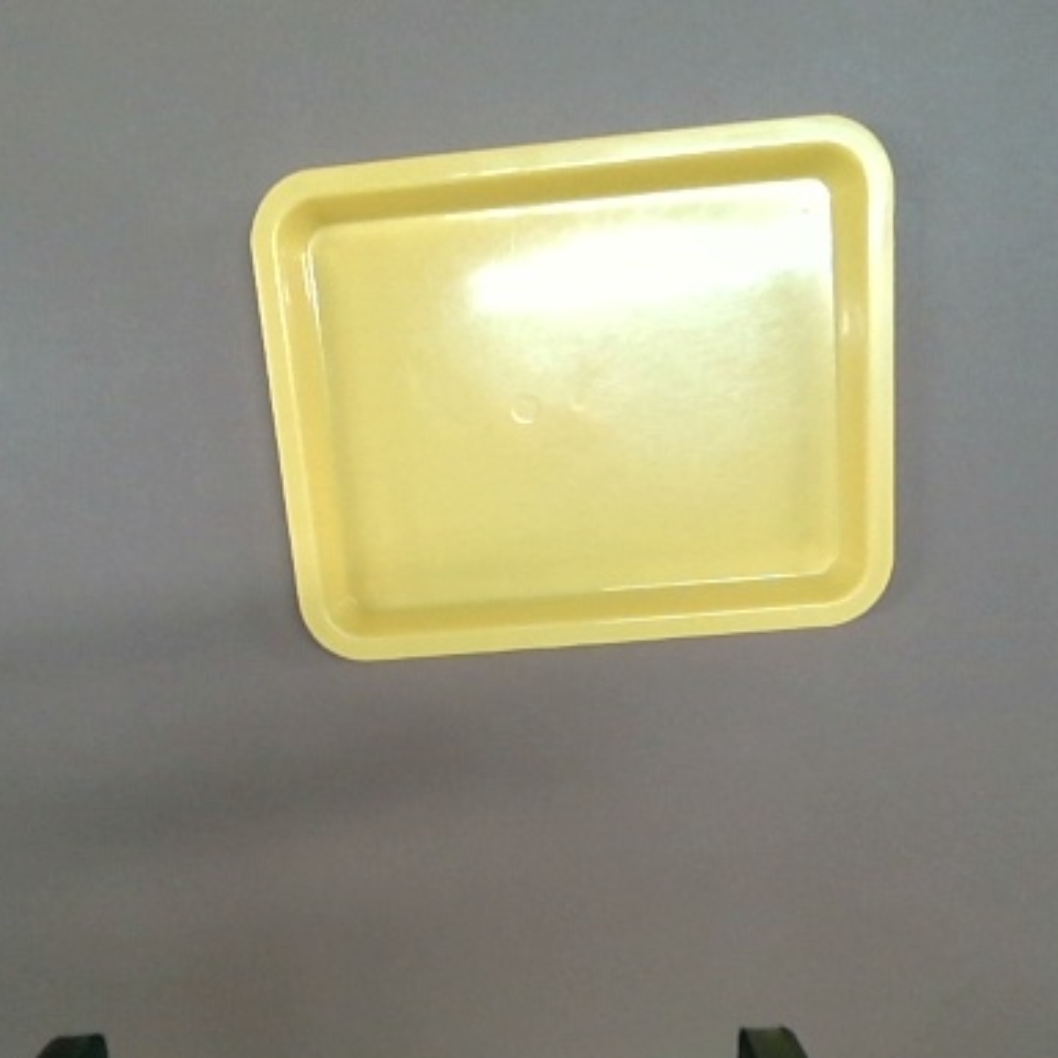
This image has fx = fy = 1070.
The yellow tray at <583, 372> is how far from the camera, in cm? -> 59 cm
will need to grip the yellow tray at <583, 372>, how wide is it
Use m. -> 0.34 m
